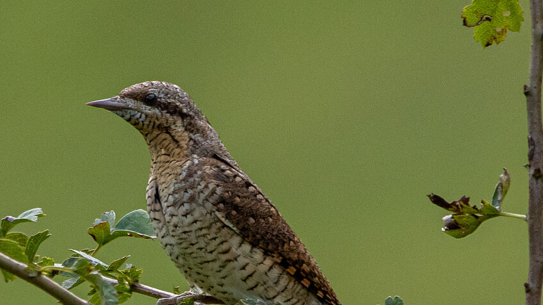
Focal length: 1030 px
Seen from the camera, the serrated leaf at (x=464, y=215) lies at a depth of 15.8 inches.
The spot at (x=261, y=273) is at a depth of 21.8 inches.
Relative to the camera, the spot at (x=193, y=261) sits at a depth of 21.5 inches.
From where the picture was taken, the spot at (x=310, y=282) is about 22.3 inches away.
The distance between the lens and the spot at (x=206, y=223) is 21.5 inches.
